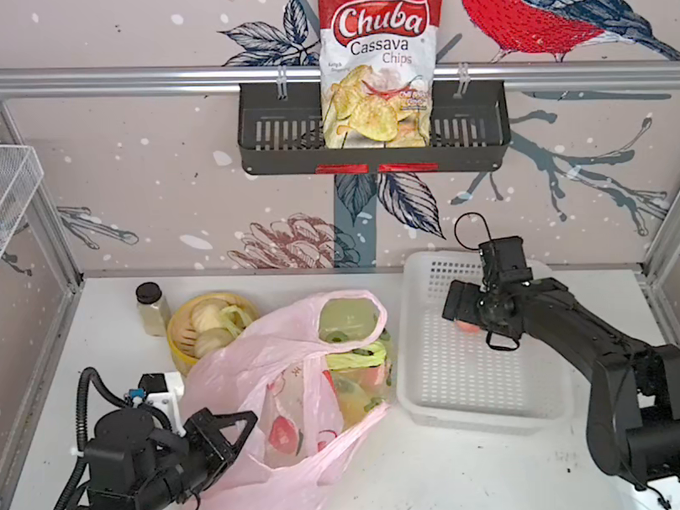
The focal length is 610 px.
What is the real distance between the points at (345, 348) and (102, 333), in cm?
55.3
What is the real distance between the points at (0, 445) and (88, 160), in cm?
51.9
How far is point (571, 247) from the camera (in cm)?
123.2
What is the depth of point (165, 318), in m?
1.090
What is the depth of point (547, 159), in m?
1.117
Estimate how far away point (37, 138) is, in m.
1.053
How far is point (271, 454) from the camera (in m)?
0.905
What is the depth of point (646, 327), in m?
1.160
